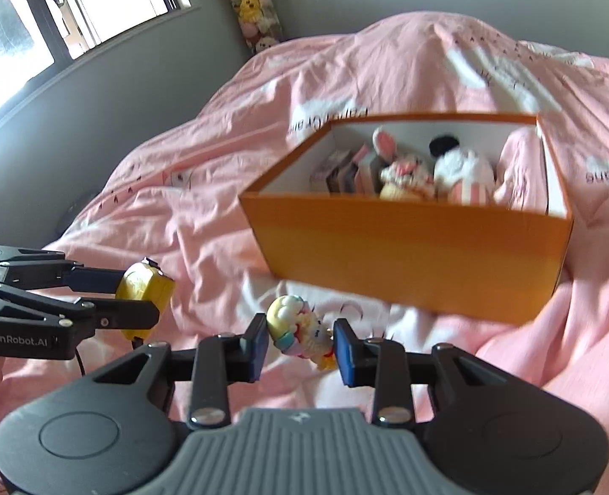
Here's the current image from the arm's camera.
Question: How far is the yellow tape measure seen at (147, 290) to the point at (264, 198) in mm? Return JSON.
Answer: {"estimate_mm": 149}

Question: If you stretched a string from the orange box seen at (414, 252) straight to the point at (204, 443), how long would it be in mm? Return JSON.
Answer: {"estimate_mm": 228}

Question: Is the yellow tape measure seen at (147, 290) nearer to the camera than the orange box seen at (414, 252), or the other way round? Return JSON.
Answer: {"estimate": "yellow tape measure"}

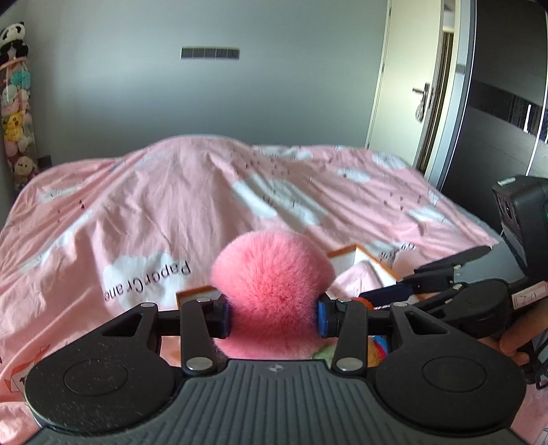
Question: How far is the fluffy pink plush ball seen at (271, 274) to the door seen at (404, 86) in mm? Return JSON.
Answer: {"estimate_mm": 2495}

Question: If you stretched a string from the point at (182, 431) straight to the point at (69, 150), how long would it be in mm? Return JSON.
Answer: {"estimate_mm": 2207}

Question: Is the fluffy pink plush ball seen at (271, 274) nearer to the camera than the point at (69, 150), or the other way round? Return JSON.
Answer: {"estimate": "fluffy pink plush ball seen at (271, 274)"}

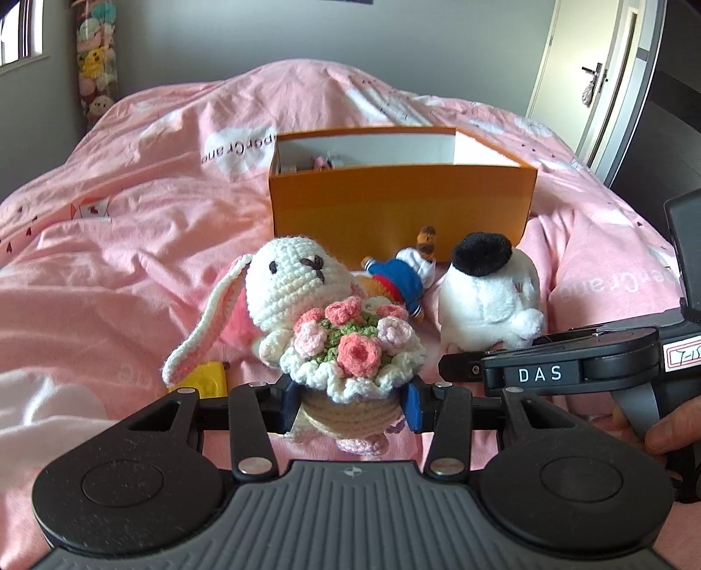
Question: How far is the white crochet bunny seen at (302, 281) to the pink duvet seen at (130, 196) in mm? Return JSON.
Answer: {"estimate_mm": 413}

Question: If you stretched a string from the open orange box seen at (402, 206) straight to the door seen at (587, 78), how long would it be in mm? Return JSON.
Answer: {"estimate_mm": 2292}

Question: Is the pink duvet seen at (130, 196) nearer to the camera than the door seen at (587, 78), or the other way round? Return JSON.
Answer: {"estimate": "pink duvet"}

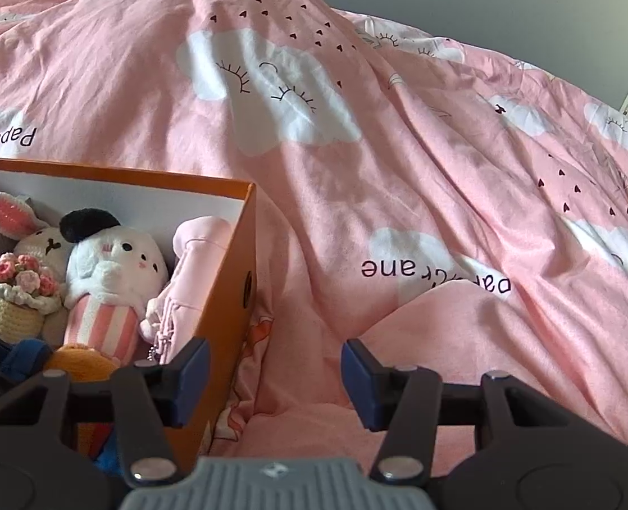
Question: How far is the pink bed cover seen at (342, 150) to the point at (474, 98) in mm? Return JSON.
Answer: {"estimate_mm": 410}

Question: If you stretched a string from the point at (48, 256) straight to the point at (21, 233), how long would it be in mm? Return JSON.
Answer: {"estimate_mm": 41}

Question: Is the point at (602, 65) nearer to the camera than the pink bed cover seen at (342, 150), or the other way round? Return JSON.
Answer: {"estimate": "pink bed cover seen at (342, 150)"}

